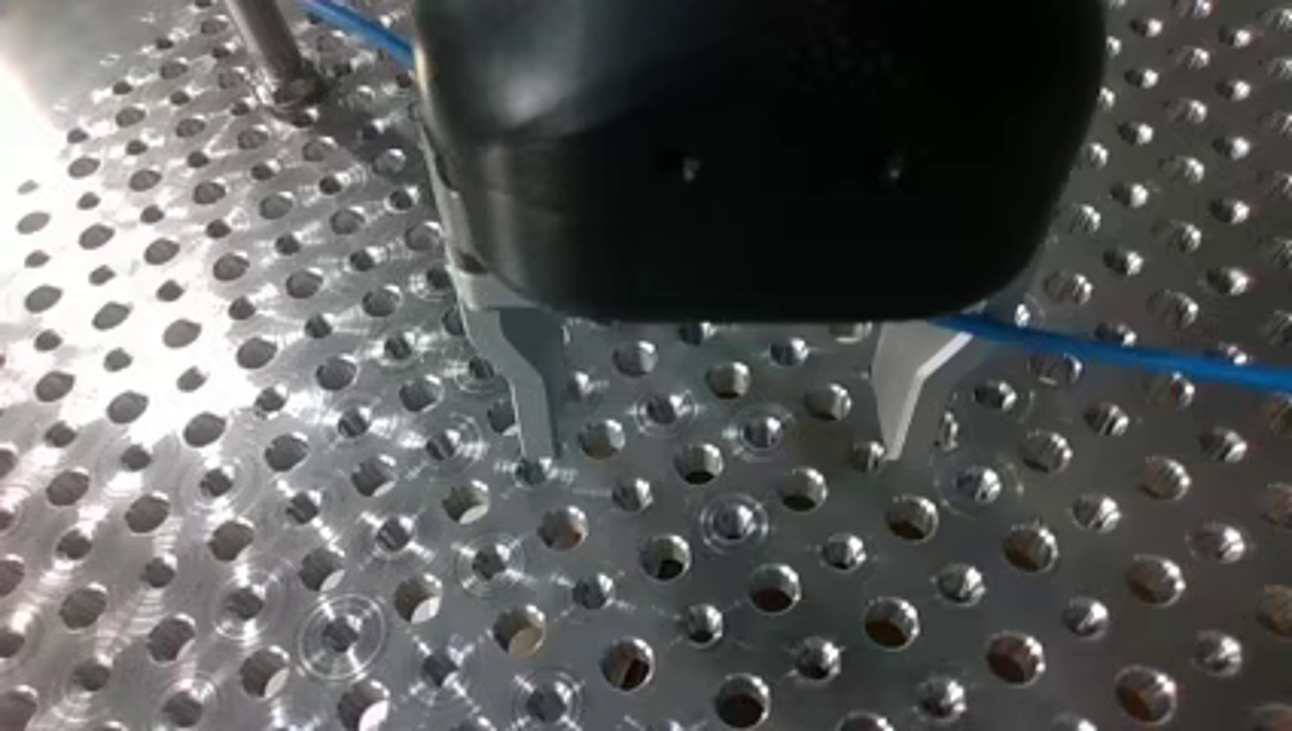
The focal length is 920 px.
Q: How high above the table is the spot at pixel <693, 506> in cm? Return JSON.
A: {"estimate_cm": 0.0}
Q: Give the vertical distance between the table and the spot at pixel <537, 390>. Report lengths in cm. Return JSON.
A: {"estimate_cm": 3.3}
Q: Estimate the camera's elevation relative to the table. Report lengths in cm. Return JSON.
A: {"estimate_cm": 15.6}
